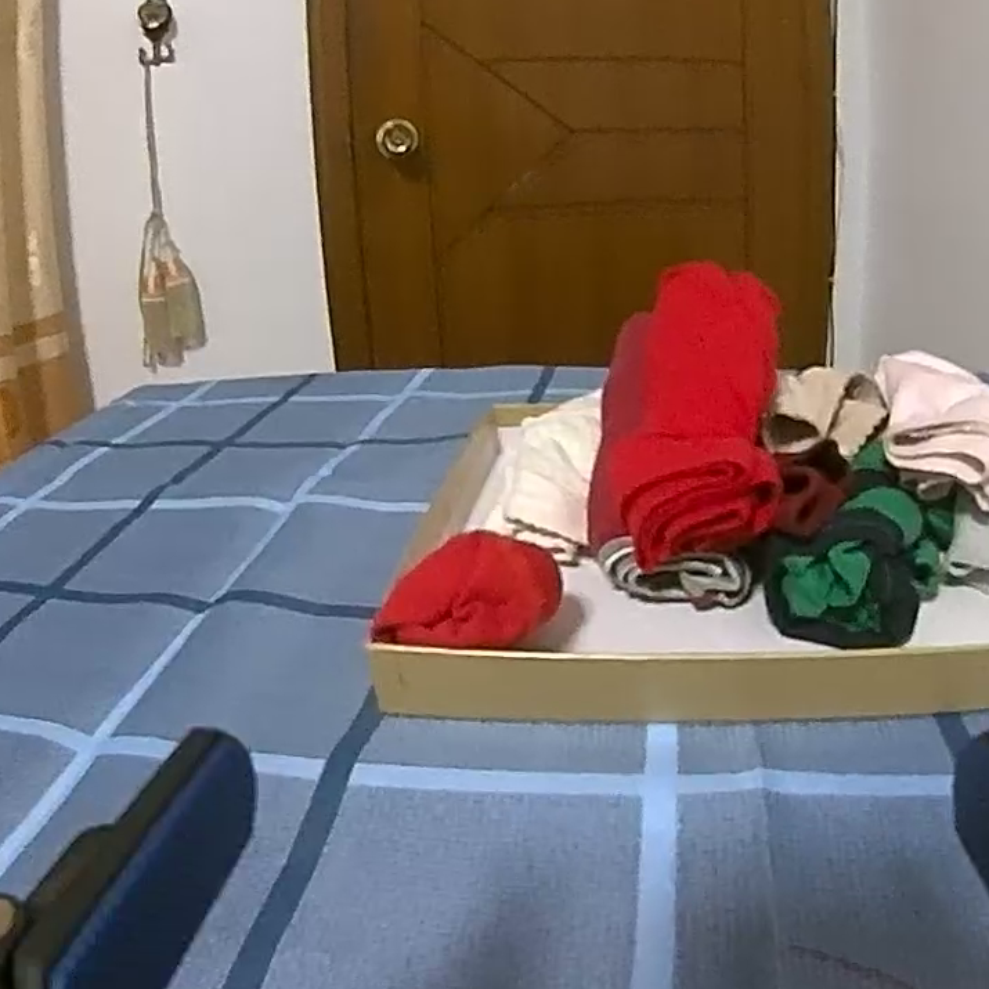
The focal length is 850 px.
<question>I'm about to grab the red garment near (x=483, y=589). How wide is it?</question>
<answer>1.5 in</answer>
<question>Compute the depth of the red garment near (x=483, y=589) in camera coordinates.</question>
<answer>10.8 in</answer>
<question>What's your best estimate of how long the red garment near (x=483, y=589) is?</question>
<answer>2.3 in</answer>
